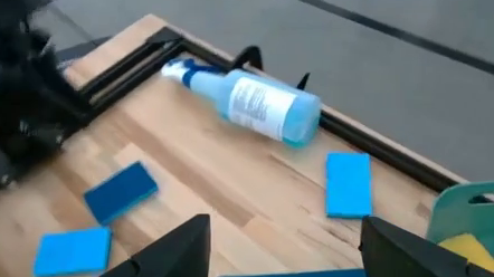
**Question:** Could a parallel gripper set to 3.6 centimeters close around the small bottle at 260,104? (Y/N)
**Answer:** N

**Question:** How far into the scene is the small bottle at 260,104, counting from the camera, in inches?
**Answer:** 22.1 inches

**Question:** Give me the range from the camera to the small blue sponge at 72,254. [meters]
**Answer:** 0.521 meters

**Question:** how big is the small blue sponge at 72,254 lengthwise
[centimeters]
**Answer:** 10.6 centimeters

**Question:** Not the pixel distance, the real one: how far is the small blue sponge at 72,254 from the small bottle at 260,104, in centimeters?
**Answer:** 35.3 centimeters

